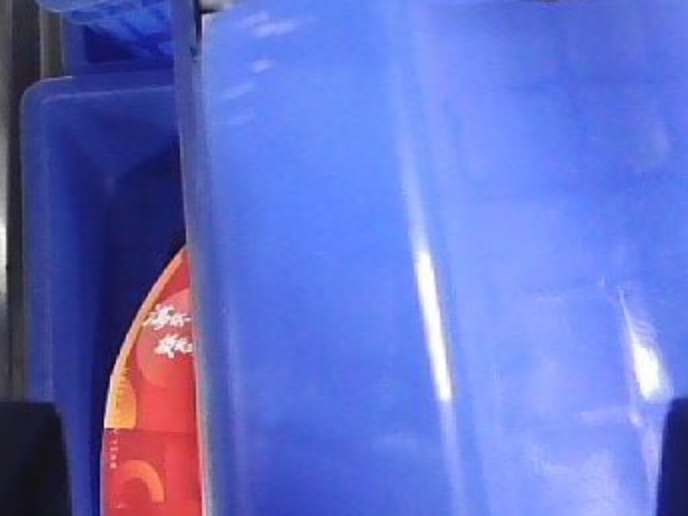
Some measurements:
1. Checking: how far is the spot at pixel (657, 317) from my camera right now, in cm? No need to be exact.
28 centimeters
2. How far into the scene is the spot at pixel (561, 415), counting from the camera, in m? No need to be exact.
0.26 meters
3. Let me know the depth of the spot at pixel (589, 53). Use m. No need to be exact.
0.28 meters
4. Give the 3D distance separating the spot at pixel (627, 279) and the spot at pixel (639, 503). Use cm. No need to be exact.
6 centimeters
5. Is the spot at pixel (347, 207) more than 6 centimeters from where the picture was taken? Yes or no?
yes
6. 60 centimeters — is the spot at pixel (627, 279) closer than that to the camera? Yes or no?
yes
